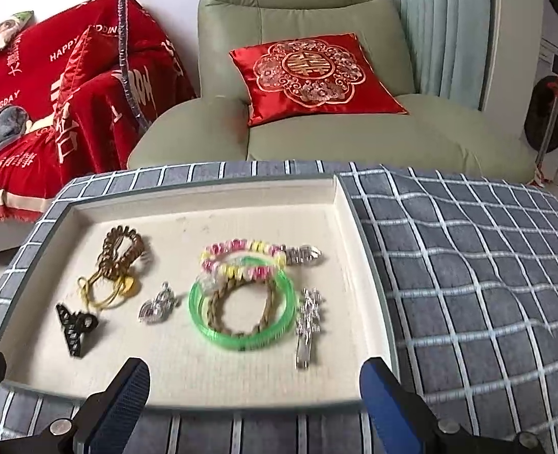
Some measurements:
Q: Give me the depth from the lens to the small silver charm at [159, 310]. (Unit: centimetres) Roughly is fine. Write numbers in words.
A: Twenty-one centimetres
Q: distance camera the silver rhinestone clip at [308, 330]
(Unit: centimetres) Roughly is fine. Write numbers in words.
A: Twenty centimetres
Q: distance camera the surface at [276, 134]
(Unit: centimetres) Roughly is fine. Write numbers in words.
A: Sixty-nine centimetres
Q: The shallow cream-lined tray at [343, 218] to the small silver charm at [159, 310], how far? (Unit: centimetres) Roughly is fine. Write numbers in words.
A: Eighteen centimetres
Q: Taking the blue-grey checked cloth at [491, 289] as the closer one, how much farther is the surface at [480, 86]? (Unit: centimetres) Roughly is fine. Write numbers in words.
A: Sixty-four centimetres
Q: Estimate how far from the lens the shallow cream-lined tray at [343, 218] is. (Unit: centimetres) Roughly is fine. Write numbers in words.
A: Twenty-eight centimetres
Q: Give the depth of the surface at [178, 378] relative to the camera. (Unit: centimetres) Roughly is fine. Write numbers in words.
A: Eighteen centimetres
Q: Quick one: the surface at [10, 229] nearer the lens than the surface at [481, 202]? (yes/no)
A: No
